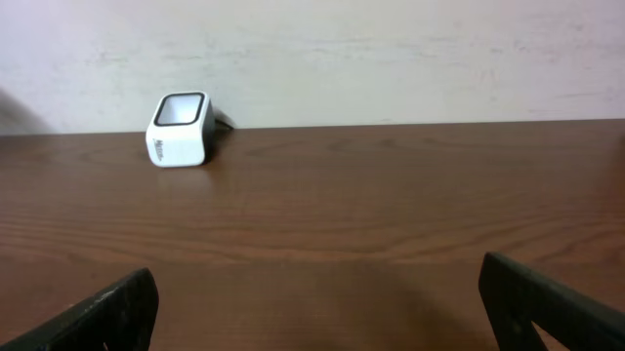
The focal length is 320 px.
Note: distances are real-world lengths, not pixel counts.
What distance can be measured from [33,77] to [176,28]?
0.31m

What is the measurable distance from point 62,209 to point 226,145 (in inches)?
9.89

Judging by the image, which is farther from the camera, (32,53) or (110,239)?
(32,53)

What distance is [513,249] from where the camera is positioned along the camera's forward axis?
0.32 meters

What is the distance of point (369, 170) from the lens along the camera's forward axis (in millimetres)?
467

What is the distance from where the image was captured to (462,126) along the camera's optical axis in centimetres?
58.5

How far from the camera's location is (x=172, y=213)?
400 mm

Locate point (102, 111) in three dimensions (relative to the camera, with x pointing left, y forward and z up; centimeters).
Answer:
(41.0, 62.0, 12.4)

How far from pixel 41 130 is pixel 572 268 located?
89.7 cm

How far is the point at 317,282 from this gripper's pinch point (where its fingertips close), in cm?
21.4

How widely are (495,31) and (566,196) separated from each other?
282 mm

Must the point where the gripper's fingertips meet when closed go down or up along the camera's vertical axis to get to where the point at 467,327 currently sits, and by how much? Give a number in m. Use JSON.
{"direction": "down", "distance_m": 0.088}

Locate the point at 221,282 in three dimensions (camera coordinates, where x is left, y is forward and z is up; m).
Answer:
(0.085, 0.304, -0.104)

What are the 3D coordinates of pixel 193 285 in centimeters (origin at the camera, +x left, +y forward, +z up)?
(11.1, 30.2, -10.6)

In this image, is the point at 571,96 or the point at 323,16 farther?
the point at 571,96

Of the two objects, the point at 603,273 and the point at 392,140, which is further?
the point at 392,140

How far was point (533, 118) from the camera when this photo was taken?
1.896 ft

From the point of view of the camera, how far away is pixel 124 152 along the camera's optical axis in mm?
557

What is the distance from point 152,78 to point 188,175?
228mm

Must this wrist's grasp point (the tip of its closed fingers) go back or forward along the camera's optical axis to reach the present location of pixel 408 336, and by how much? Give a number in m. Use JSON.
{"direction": "forward", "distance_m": 0.154}

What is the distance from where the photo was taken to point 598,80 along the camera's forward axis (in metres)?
0.54

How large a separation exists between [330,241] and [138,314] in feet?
0.89

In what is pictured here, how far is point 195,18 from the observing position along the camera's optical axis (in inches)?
20.51

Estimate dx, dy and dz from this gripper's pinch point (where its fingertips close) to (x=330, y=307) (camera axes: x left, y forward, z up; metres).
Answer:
(-0.018, 0.179, -0.081)

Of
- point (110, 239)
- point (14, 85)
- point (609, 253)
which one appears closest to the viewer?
point (609, 253)

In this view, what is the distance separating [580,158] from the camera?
1.541 ft

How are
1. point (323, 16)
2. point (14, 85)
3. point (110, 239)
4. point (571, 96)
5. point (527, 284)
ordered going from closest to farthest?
point (527, 284) → point (110, 239) → point (323, 16) → point (571, 96) → point (14, 85)
